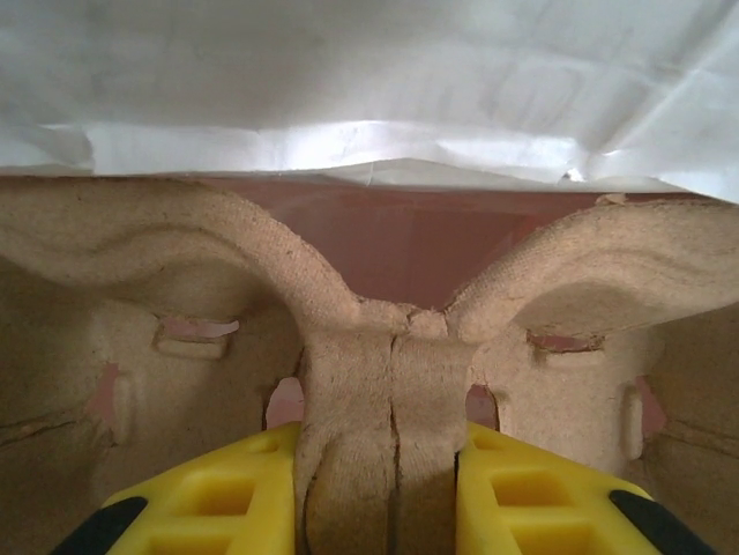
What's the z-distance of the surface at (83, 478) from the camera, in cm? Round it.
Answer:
approximately 10 cm
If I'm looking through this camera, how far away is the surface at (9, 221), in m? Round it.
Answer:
approximately 0.07 m
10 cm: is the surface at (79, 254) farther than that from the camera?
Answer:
no
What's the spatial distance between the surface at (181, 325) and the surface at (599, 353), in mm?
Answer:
approximately 99 mm
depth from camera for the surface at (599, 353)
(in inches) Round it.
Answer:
approximately 4 in
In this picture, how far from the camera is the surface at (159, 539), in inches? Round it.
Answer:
approximately 2 in
